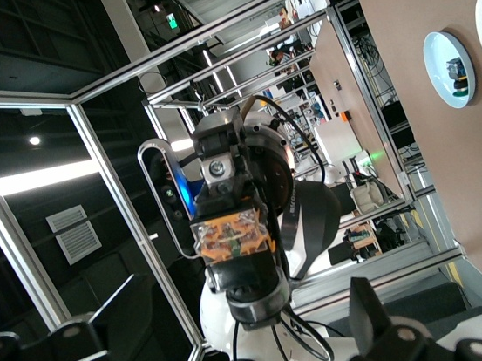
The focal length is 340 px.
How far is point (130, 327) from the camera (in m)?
0.13
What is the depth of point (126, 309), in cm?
12.5
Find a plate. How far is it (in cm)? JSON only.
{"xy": [444, 48], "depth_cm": 73.8}
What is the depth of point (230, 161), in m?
0.20
